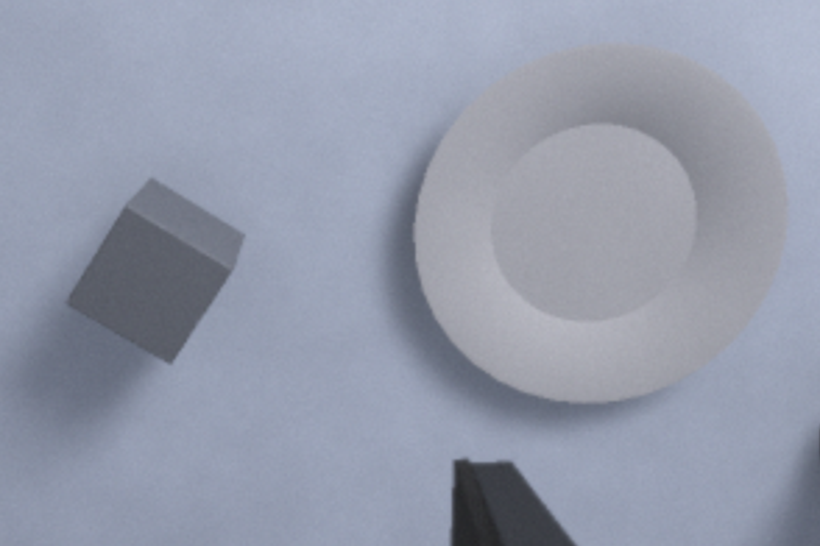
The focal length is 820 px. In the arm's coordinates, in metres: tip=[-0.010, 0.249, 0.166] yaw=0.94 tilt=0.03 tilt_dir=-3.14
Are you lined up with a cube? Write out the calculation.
Cube: pixel (157, 271)
Where the gripper would land: (282, 159)
Error right in the image ≈ -0.049 m
Error up in the image ≈ -0.036 m
Image right, in the arm's axes = (cos(yaw), sin(yaw)) = (cos(0.94), sin(0.94)) = (0.590, 0.808)
Image up, in the arm's axes = (-sin(yaw), cos(yaw)) = (-0.808, 0.590)
Move = error right × image right + error up × image up = -0.049 × (0.590, 0.808) + (-0.036) × (-0.808, 0.590) = (0.000, -0.061) m
Goal = tip + move = (-0.010, 0.249) + (0.000, -0.061) = (-0.010, 0.188) m
Distance to move = √(0.000² + (-0.061)²) = 0.061 m
Lined up (within 0.02 m)? 0.061 ≥ 0.02, so no
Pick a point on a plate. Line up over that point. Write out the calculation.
Plate: pixel (601, 224)
Where the gripper would land: (282, 159)
Error right in the image ≈ 0.146 m
Error up in the image ≈ -0.031 m
Image right, in the arm's axes = (cos(yaw), sin(yaw)) = (cos(0.94), sin(0.94)) = (0.590, 0.808)
Image up, in the arm's axes = (-sin(yaw), cos(yaw)) = (-0.808, 0.590)
Move = error right × image right + error up × image up = 0.146 × (0.590, 0.808) + (-0.031) × (-0.808, 0.590) = (0.111, 0.100) m
Goal = tip + move = (-0.010, 0.249) + (0.111, 0.100) = (0.101, 0.349) m
Distance to move = √(0.111² + 0.100²) = 0.149 m
Lined up already (within 0.02 m)? 0.149 ≥ 0.02, so no
